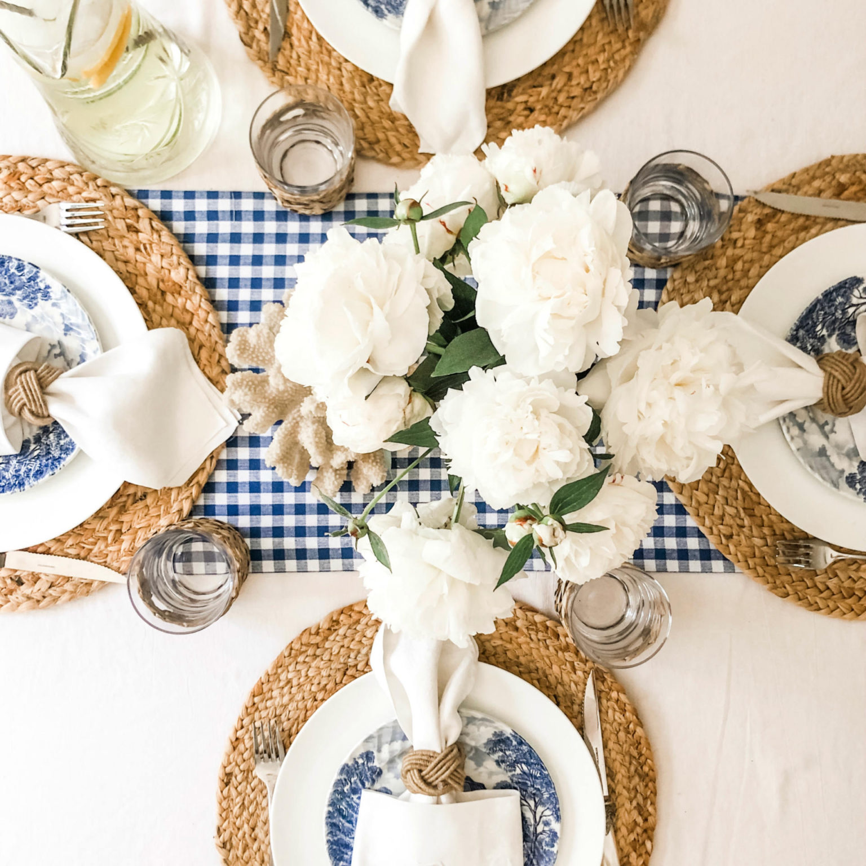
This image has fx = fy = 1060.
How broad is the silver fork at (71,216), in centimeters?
My estimate is 2.7 centimetres.
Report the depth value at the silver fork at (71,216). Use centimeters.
Estimated at 88.1 centimetres.
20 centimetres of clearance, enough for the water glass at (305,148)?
yes
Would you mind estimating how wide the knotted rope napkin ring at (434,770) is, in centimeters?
5.2 centimetres, roughly.
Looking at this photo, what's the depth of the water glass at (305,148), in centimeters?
The camera is 89.5 centimetres from the water glass at (305,148).
